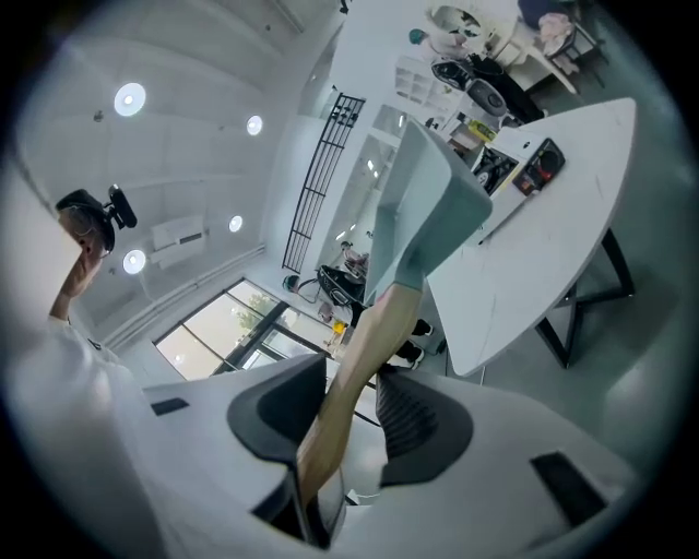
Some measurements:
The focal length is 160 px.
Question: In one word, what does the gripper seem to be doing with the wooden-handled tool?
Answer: Holding

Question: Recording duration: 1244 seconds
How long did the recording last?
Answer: 1244 seconds

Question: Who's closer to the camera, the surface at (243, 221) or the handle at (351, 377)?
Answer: the handle at (351, 377)

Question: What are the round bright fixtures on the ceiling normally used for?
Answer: Lighting the room

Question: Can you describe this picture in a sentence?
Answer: A gripper with dark padded jaws holds a tool with a wooden handle and a pale blue-green head, in a bright white room with a white table and several people.

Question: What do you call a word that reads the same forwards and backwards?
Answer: A palindrome

